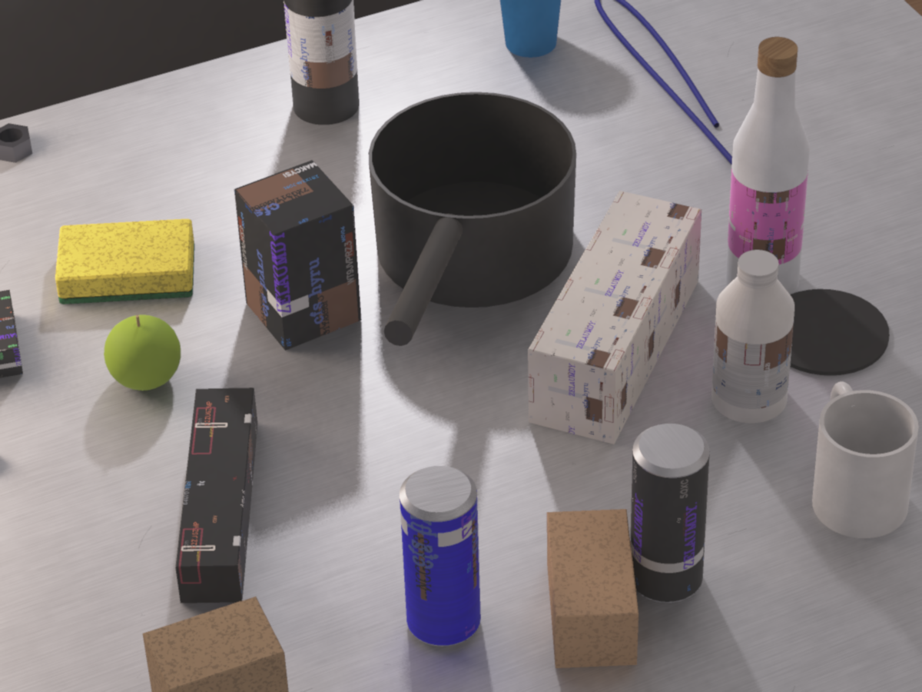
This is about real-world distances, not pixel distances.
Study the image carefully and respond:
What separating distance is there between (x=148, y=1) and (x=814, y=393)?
0.84m

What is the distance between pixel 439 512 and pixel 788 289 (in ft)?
1.58

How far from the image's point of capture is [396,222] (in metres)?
2.07

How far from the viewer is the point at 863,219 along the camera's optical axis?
7.117 ft

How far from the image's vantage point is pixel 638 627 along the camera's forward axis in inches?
72.04

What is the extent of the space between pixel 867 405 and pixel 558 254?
0.33m

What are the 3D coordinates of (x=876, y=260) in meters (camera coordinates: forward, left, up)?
(2.129, -0.344, 0.071)

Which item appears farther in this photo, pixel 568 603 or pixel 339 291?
pixel 339 291

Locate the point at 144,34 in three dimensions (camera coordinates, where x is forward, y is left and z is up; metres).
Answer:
(2.512, 0.309, 0.304)

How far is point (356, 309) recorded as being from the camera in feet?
6.81

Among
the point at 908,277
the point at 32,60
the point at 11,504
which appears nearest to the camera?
the point at 11,504

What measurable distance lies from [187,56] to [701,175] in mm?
598

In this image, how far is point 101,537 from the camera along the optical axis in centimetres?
191.1

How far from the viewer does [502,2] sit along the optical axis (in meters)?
2.33

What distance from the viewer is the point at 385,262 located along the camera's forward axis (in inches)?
83.57

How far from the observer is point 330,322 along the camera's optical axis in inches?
81.49

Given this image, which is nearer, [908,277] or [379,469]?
[379,469]
